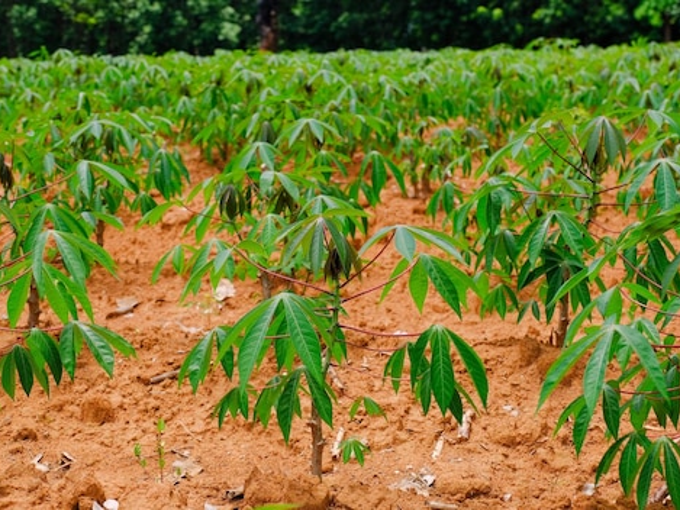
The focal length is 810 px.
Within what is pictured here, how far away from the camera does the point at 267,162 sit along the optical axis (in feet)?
9.10

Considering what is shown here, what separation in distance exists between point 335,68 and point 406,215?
78.0 inches

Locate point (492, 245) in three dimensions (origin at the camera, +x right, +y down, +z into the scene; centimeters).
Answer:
(48, -3, 259)

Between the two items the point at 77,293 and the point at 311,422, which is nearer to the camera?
the point at 77,293

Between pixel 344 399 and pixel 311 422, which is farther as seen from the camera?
pixel 344 399

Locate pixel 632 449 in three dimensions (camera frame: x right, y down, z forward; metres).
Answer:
(0.66, 0.44, 1.86)

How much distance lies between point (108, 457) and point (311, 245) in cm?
117

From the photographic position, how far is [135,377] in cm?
292

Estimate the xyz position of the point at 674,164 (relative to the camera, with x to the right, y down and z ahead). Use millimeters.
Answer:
(862, -234, 2122)

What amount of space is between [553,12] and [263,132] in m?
17.0

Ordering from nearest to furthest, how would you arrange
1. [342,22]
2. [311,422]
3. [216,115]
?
1. [311,422]
2. [216,115]
3. [342,22]

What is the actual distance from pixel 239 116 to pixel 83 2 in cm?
1546

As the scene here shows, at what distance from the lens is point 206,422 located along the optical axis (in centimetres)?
265

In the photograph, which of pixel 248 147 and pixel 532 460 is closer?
pixel 532 460

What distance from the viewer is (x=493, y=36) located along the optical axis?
2034 cm

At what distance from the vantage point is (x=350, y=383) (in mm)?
2936

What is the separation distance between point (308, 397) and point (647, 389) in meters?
1.17

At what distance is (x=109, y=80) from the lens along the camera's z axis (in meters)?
5.87

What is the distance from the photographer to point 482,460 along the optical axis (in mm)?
2471

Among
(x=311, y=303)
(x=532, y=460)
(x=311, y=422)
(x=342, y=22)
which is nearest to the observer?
(x=311, y=303)

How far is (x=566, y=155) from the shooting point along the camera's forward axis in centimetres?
300

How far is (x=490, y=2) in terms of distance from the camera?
20326mm

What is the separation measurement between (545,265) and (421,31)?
19.6 meters
